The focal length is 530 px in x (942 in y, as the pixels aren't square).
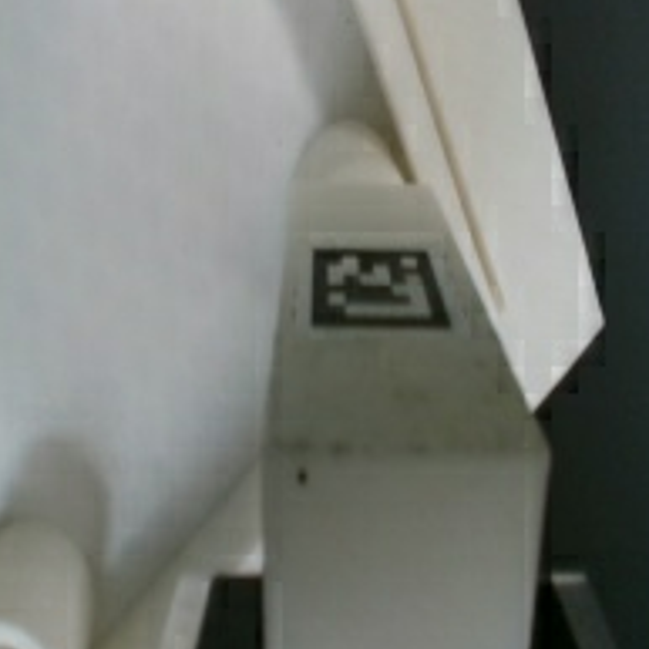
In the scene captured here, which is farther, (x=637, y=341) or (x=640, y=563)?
(x=640, y=563)

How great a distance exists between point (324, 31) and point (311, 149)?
17mm

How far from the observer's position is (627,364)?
17.3 centimetres

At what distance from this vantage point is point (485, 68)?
4.65 inches

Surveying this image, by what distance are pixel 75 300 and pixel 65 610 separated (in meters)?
0.050

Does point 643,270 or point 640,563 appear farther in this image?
point 640,563

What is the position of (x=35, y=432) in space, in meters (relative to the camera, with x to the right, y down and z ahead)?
(-0.084, 0.018, 0.157)

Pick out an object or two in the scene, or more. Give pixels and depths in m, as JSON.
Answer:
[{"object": "slab", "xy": [129, 233], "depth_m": 0.148}]

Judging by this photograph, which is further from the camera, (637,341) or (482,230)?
(637,341)

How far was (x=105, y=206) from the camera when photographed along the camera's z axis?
0.146 metres

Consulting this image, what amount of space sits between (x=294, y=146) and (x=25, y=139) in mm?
69

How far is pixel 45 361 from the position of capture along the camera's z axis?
6.03 inches

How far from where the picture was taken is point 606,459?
0.181 meters

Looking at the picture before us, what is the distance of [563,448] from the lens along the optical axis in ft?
0.584

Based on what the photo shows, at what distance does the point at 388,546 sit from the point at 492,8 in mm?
83

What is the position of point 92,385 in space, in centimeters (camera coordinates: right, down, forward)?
(-6.7, 1.0, 15.6)

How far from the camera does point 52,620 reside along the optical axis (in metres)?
0.149

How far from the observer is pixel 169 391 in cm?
15.9
